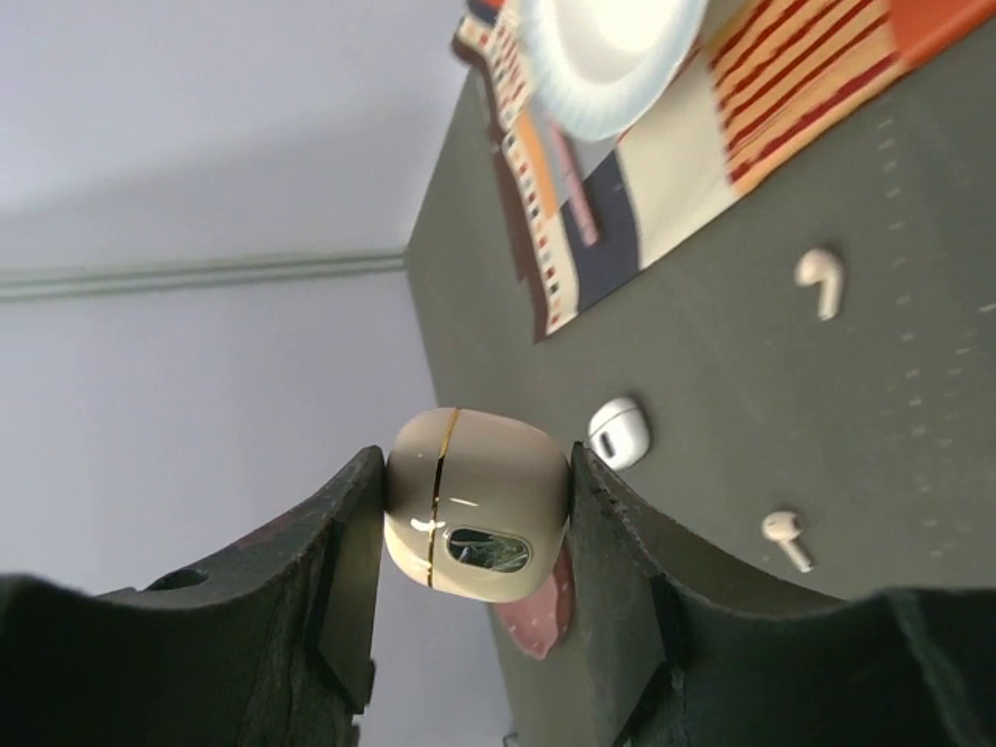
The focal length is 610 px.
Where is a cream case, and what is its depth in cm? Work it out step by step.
Pixel: (478, 481)
Opposite edges: (456, 594), (492, 416)
Size in pixels = sqrt((492 - 456)^2 + (594 - 416)^2) = 182 px
Physical size: about 4.4 cm
Distance = focal length * physical size / size in pixels = 610 * 4.4 / 182 = 14.7 cm
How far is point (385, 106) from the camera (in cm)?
68.7
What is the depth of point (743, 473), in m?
0.343
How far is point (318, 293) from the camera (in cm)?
94.9
